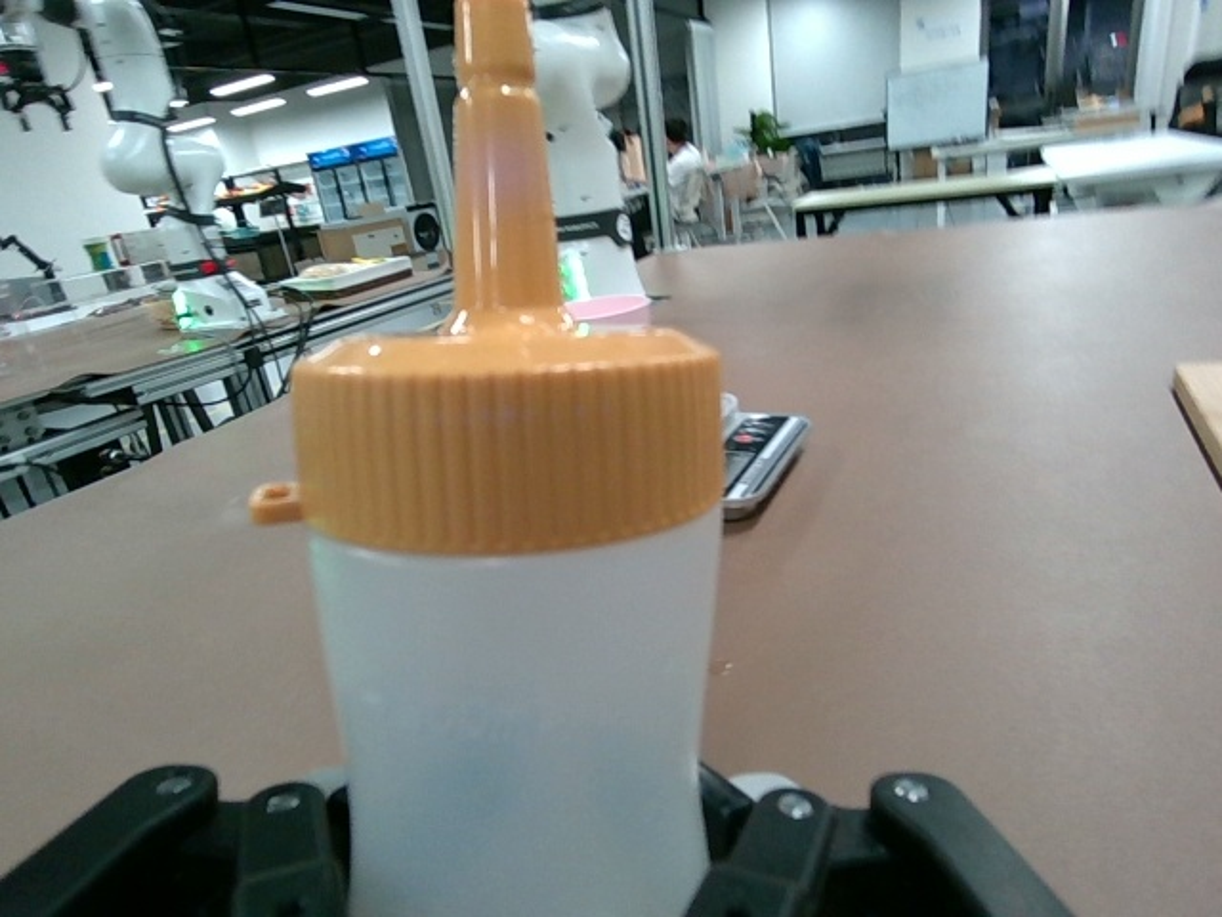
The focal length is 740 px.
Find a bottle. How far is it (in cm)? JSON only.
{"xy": [506, 495], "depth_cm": 7.5}
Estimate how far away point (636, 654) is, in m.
0.084
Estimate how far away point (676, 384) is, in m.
0.082
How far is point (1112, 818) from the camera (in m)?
0.232
